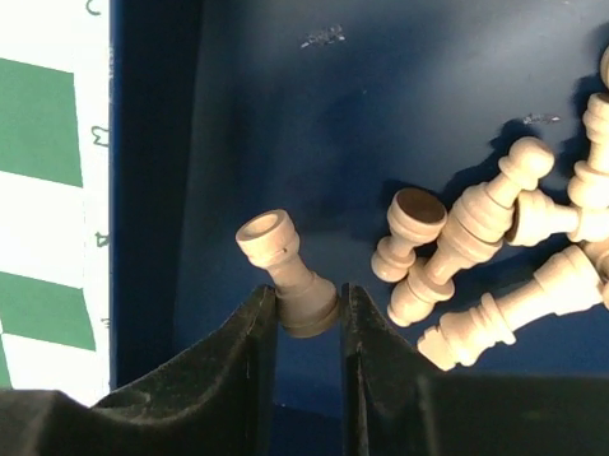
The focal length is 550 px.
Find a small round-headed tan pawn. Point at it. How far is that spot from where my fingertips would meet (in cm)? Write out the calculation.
Where the fingertips would meet: pixel (308, 298), depth ≈ 14.9 cm
Small round-headed tan pawn: pixel (266, 238), depth ≈ 12.8 cm
Forward = object depth - fingertip depth = 12.8 - 14.9 = -2.1 cm
Right of the fingertips ≈ -0.8 cm
Down from the fingertips ≈ -1.6 cm
Total distance = sqrt(forward^2 + right^2 + down^2) = sqrt((-2.1)^2 + (-0.8)^2 + (-1.6)^2) = 2.8 cm
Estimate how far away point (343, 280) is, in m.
0.178
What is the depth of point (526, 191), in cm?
14.3
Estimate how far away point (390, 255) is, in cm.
16.0
